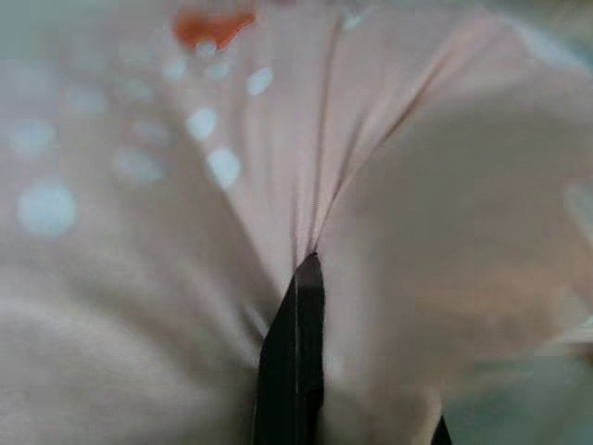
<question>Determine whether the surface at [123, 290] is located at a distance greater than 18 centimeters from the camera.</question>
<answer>No.</answer>
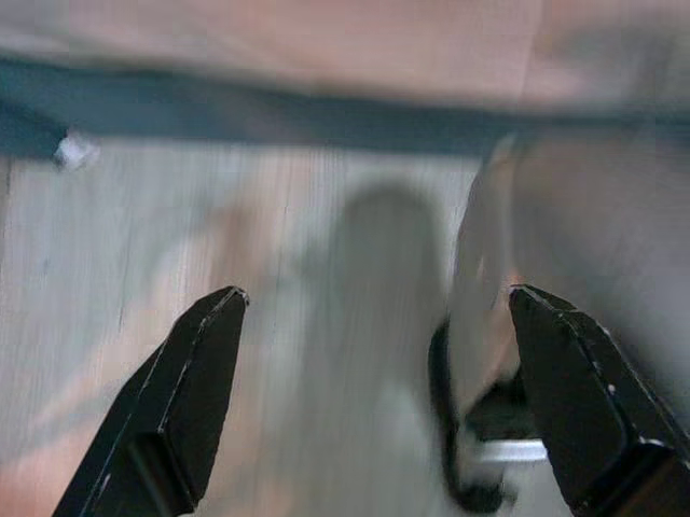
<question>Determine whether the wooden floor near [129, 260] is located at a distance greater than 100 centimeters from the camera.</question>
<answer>No.</answer>
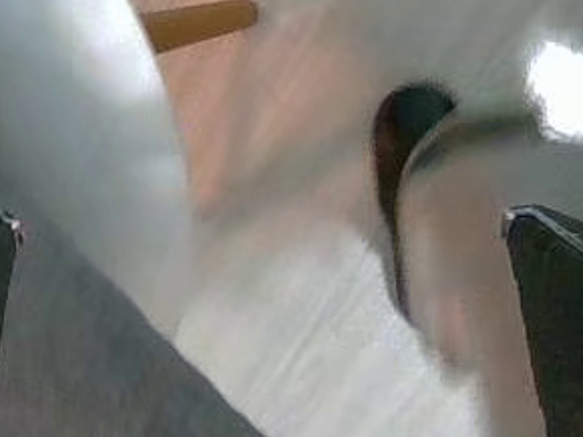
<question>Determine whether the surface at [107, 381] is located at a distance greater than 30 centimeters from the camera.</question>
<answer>No.</answer>
